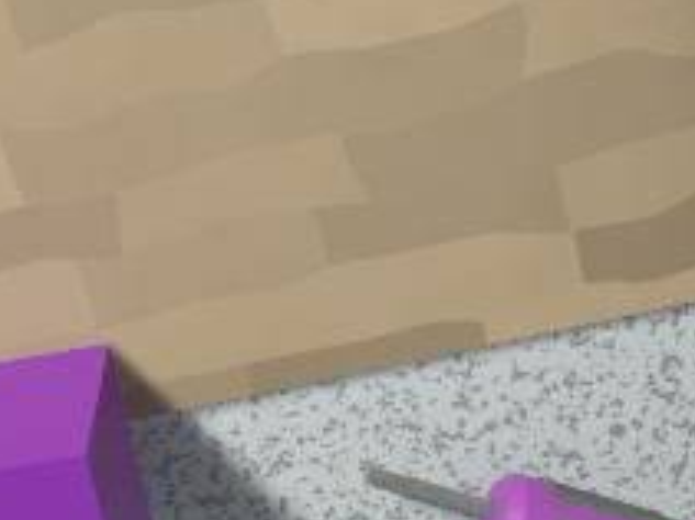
By my estimate, point (360, 251) is 26.9 cm from the camera.
The camera's distance to point (199, 222) comes out to 26.2 cm.
Going straight from point (14, 261) to point (159, 383) covers 4.6 cm.
Going straight from point (192, 478) to point (261, 182) covers 8.0 cm.
Seen from the camera, point (261, 182) lies at a depth of 26.0 cm.
The camera depth at point (192, 478) is 28.9 cm.
The distance from the camera to point (14, 261) is 26.1 cm.
The photo places point (159, 383) at a depth of 27.5 cm.
